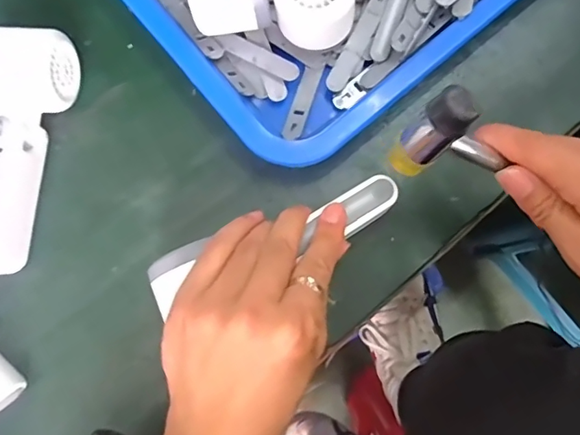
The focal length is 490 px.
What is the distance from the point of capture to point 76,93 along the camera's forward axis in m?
0.376

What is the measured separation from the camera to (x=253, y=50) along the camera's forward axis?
0.367 metres

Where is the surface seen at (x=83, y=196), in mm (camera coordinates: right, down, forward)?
(-147, -18, 377)

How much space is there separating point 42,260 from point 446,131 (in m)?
0.290

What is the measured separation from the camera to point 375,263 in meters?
0.354

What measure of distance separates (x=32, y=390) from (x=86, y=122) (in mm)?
186

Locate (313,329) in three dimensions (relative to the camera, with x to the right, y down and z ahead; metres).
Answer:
(0.013, 0.056, 0.263)

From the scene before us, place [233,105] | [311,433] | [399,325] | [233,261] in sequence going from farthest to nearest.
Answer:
[311,433] → [399,325] → [233,105] → [233,261]

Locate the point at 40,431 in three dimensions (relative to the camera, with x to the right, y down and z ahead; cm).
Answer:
(-15.9, 13.5, 36.2)

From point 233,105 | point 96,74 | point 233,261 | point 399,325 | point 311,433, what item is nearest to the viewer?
point 233,261

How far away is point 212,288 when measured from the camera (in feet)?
0.889

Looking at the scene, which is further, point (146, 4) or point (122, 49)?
point (122, 49)

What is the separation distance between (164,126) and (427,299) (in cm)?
40.6

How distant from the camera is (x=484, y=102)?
1.212ft

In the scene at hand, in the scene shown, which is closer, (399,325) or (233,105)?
(233,105)

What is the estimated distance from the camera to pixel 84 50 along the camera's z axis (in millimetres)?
395

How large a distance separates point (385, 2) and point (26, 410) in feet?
1.238

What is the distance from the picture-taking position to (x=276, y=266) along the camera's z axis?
0.279 m

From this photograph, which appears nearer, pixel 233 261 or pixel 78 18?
pixel 233 261

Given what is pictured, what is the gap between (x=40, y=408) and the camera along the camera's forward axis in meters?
0.364

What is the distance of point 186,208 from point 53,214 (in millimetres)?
92

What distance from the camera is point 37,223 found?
372mm

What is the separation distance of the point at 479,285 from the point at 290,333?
2.970ft
